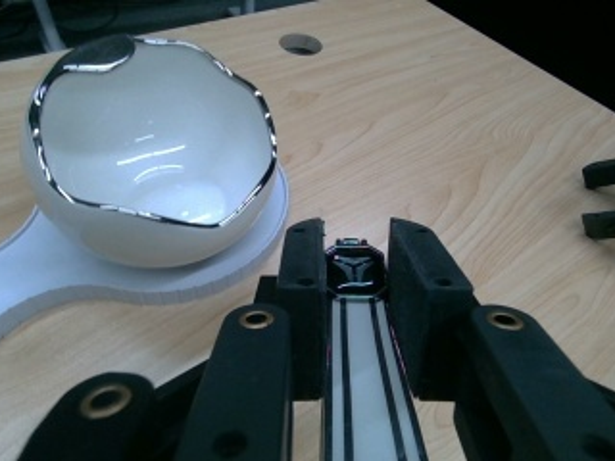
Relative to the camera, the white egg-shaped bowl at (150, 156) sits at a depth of 288 millimeters.
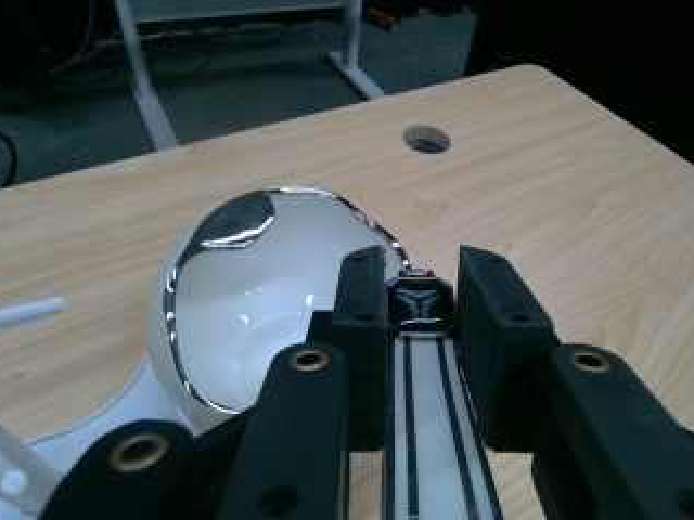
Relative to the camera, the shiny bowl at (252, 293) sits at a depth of 277 millimeters.
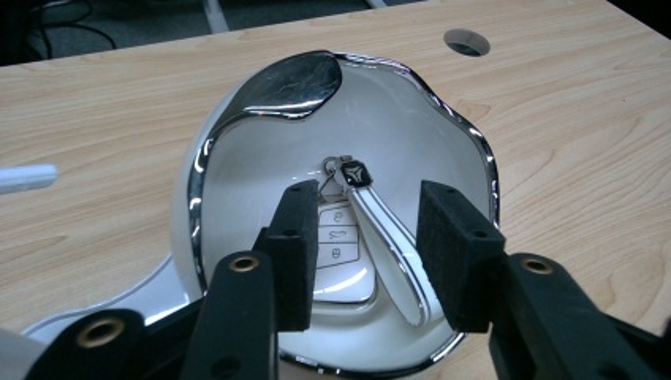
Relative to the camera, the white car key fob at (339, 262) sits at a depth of 166 millimeters.
